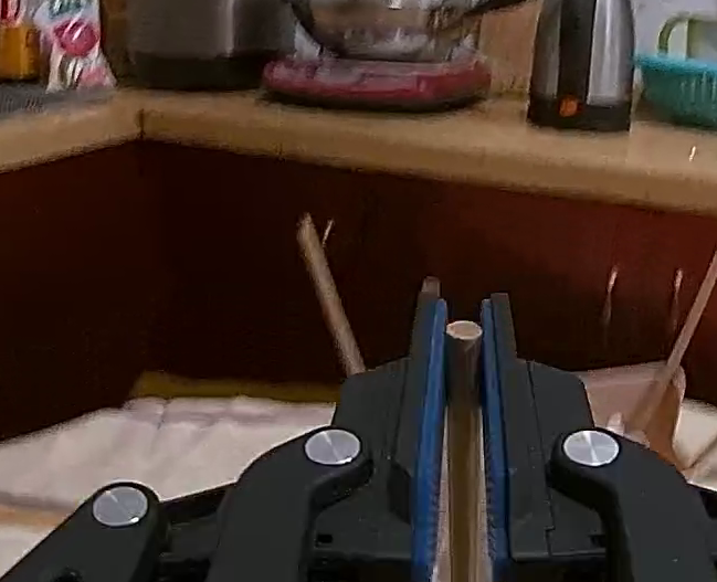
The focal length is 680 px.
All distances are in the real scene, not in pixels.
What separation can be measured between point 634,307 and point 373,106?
0.444 m

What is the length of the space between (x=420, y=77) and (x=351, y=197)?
8.55 inches

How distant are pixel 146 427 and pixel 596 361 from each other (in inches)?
20.28

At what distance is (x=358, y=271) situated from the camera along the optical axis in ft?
2.887

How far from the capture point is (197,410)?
0.610 meters

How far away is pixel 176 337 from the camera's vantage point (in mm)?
1074

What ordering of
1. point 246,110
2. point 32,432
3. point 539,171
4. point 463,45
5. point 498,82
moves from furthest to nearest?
point 498,82, point 463,45, point 246,110, point 32,432, point 539,171

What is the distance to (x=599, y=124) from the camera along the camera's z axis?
2.737 feet

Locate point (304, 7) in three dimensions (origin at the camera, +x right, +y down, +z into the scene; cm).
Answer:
(-9.2, -43.1, 98.4)

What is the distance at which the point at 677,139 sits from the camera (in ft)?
2.796

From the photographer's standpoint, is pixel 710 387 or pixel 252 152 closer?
pixel 710 387

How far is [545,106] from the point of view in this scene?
85.7cm

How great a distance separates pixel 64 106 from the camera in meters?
0.905

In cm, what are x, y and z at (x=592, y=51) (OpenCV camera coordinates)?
(29.8, -30.3, 79.5)

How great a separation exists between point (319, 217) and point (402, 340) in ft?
0.631

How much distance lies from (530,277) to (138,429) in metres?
0.468

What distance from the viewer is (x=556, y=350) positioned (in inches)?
31.63

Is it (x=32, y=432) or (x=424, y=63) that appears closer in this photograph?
(x=32, y=432)

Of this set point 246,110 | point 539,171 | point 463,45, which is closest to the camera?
point 539,171

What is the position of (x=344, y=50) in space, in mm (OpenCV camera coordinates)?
(-27, -360, 984)

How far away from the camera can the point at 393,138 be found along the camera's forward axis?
0.792 meters

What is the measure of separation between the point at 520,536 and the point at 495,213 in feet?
2.379

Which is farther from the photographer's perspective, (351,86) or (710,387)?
(351,86)
